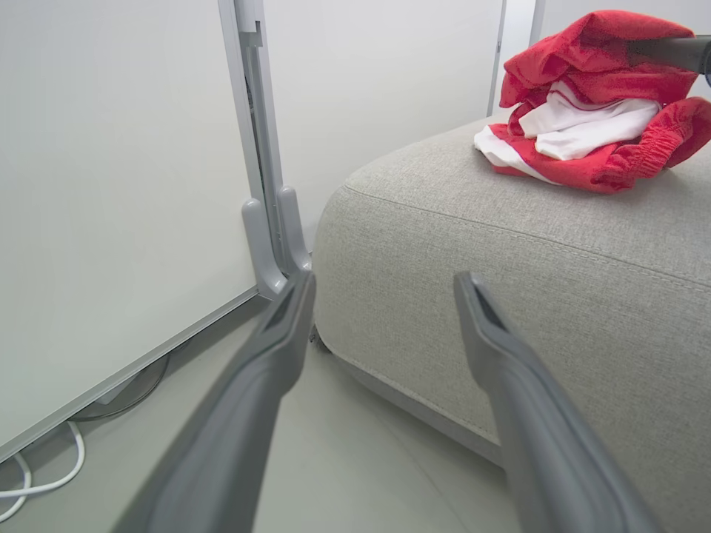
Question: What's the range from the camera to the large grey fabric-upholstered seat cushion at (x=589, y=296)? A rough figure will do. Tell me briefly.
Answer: 0.25 m from the camera.

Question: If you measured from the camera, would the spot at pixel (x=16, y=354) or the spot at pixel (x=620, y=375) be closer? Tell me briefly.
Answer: Looks like the spot at pixel (x=620, y=375).

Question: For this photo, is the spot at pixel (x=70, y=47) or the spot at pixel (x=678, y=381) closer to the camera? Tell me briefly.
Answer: The closer one is the spot at pixel (x=678, y=381).

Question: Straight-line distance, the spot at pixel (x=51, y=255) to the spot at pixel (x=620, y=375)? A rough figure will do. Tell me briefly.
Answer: I'd say 0.57 m.

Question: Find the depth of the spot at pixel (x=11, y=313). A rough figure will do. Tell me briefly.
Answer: 0.42 m or so.

